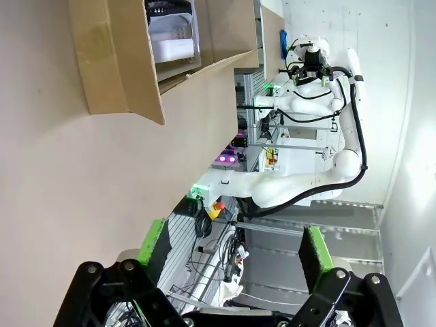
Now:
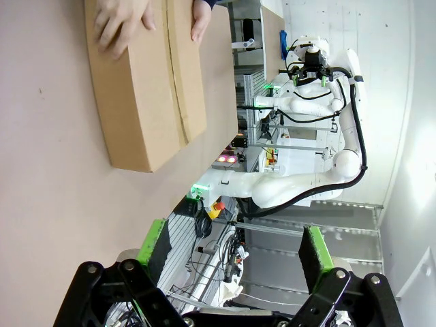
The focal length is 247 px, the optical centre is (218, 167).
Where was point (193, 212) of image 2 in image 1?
[193, 212]
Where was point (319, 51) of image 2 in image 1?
[319, 50]
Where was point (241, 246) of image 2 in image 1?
[241, 246]
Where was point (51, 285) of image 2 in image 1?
[51, 285]
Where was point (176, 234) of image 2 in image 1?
[176, 234]
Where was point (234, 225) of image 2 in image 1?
[234, 224]
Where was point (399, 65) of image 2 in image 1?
[399, 65]
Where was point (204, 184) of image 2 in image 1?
[204, 184]
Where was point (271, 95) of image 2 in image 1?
[271, 94]
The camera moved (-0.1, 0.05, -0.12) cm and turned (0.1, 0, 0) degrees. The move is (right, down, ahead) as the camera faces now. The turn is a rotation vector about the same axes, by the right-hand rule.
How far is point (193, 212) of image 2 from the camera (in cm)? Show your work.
Same point in image 1: (193, 212)
Lens distortion: small
Without the rotation = (193, 212) rotated by (-0.1, 0, 0) degrees = (193, 212)
Shift in x = 193 - 193 = 0 px, too small to triangulate
Depth by eye ≈ 99.3 cm
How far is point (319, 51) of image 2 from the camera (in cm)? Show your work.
Same point in image 1: (319, 50)
Lens distortion: too large to triangulate
Depth by eye ≈ 73.7 cm
